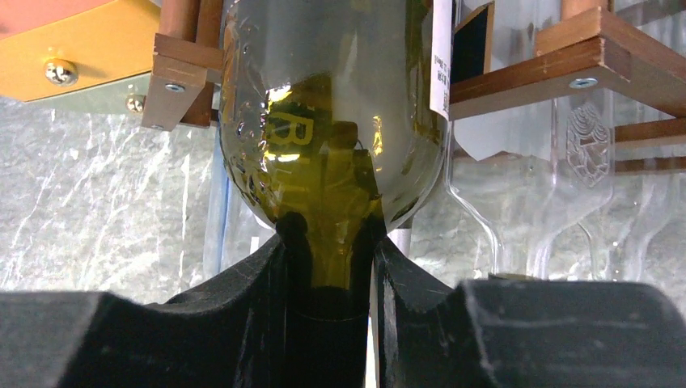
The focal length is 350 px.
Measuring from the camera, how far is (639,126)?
0.17 meters

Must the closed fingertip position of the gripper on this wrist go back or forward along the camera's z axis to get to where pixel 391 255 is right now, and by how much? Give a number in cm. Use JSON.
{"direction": "back", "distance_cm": 4.2}

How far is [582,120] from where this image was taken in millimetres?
159

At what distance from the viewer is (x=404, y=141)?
3.77 inches

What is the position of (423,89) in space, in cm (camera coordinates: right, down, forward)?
(2.0, -2.8, 9.7)

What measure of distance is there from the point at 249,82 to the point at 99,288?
18.39 inches

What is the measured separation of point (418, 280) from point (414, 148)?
0.04m

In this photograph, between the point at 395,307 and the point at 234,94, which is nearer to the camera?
the point at 395,307

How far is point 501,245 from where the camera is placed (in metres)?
0.18

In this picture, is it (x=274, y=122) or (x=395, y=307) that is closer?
(x=395, y=307)

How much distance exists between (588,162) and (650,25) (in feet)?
0.75

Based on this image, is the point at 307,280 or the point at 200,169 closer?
the point at 307,280

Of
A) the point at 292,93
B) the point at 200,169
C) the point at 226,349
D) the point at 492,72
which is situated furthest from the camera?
the point at 200,169

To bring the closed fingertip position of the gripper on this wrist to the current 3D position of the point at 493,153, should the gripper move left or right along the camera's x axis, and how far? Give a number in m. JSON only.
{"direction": "right", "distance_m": 0.078}

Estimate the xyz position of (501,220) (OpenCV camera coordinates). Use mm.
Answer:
(78, 14, 178)

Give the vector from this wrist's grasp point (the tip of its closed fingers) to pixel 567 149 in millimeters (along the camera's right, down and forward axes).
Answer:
(103, -38, 6)

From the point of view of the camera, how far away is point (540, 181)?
0.517 ft

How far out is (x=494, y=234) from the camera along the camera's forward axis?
7.22 inches

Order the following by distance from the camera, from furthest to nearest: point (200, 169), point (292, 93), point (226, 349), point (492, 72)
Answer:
1. point (200, 169)
2. point (492, 72)
3. point (292, 93)
4. point (226, 349)

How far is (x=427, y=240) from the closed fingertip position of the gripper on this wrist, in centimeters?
20.5

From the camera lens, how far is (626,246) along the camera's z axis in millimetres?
293

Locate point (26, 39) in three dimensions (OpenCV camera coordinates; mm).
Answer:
(-238, -113, 256)

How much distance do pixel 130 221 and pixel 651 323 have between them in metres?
0.50

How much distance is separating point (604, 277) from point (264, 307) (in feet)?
1.04

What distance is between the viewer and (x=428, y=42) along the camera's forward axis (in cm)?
9.7

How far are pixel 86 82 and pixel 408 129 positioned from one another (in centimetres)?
35.7

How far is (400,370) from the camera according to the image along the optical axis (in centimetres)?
6.6
